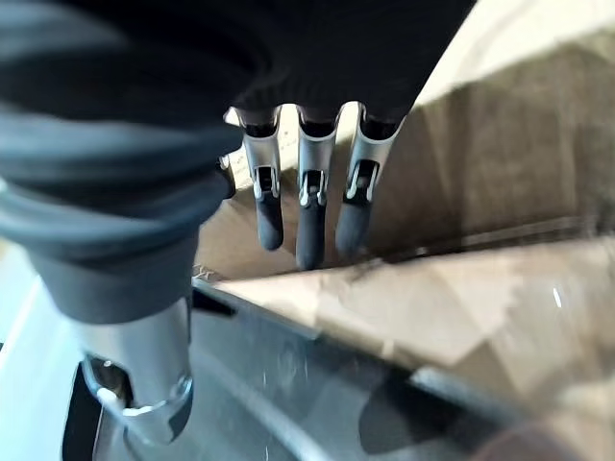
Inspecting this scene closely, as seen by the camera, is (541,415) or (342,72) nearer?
(342,72)

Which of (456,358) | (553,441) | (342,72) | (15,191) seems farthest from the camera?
(456,358)

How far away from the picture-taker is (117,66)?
4.1 cm

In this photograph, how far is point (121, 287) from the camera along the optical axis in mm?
57

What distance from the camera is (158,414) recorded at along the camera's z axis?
78 mm

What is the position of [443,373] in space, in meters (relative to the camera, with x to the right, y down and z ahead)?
(0.066, 0.056, 0.134)

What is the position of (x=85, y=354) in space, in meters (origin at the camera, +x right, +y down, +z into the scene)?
(-0.045, 0.024, 0.066)

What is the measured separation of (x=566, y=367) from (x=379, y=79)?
12.8 centimetres

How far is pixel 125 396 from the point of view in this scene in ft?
0.24

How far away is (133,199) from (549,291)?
16.6 centimetres

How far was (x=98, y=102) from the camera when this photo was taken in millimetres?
43

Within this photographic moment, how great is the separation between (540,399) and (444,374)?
0.03 metres

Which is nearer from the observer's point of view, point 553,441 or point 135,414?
point 135,414

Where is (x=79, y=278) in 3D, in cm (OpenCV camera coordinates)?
(-3.8, 0.6, 5.4)

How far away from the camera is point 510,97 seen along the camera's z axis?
0.11 metres

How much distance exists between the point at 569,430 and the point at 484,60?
134mm

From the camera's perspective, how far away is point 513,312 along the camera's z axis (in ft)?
0.45

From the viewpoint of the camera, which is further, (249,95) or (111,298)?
(249,95)

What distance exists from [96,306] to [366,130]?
0.10 meters

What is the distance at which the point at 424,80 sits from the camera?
81 millimetres

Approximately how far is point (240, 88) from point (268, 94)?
0.02m

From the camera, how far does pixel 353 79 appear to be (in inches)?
2.95

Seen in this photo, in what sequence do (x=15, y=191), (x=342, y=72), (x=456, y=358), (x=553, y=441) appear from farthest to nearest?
(x=456, y=358)
(x=553, y=441)
(x=342, y=72)
(x=15, y=191)
